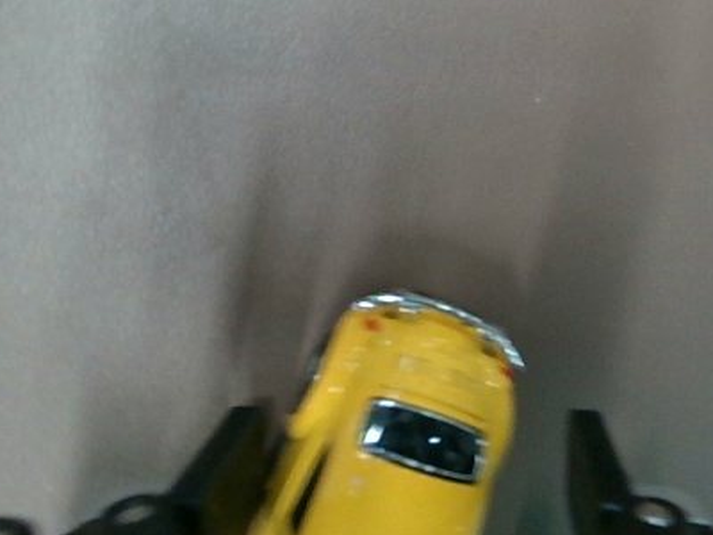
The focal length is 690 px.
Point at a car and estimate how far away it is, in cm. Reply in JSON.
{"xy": [398, 428], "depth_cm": 12.7}
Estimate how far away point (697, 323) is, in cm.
18.0
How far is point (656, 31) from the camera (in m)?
0.17
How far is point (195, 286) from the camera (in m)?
0.15
